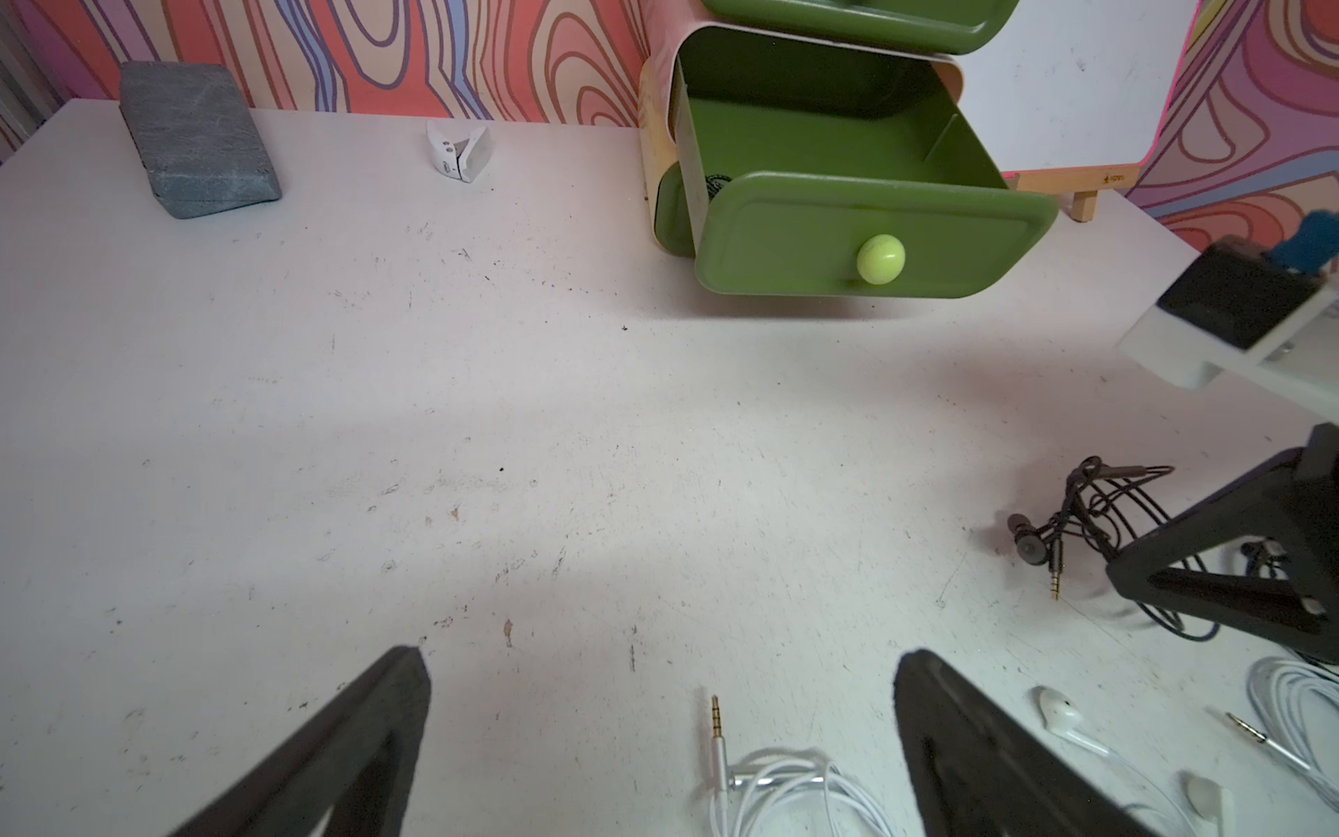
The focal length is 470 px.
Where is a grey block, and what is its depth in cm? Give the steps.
Pixel: (183, 106)
Endpoints: (140, 155), (249, 111)
Apparent size = sqrt((249 - 140)^2 + (155 - 111)^2) = 118 px
Actual size: about 8.3 cm
Distance from the camera = focal length * actual size / apparent size = 470 * 8.3 / 118 = 33.1 cm
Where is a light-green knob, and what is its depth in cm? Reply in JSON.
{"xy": [881, 259], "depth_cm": 24.5}
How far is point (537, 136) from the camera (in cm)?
47.0
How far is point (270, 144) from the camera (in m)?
0.39
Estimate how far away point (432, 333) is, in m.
0.30
